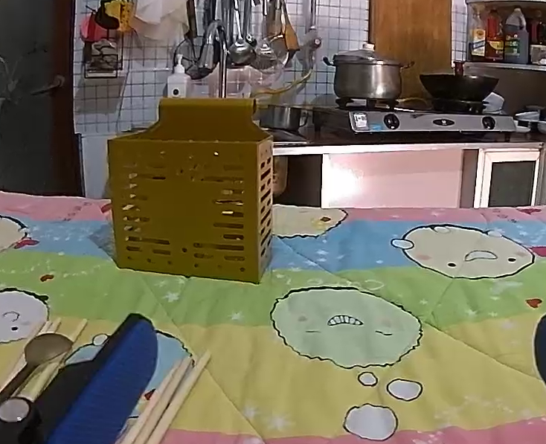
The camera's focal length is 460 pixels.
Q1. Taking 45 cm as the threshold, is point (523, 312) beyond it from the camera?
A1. No.

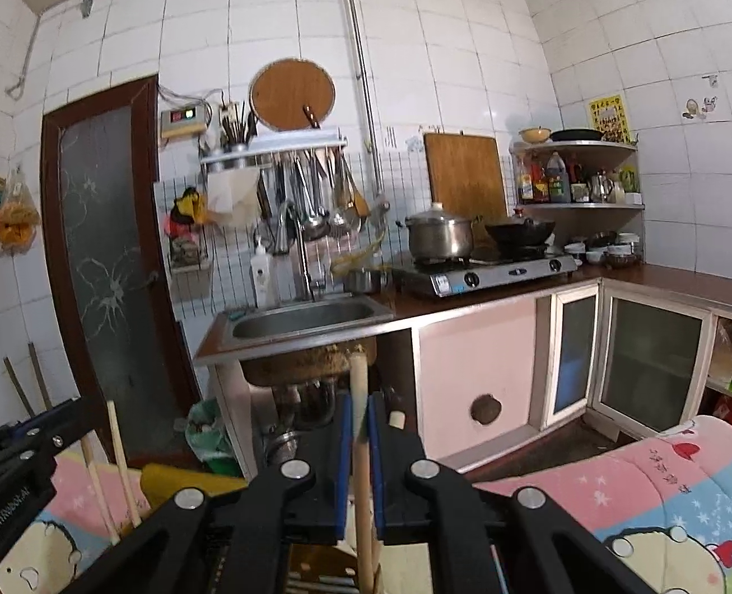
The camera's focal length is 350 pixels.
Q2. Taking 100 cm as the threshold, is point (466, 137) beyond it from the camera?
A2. Yes.

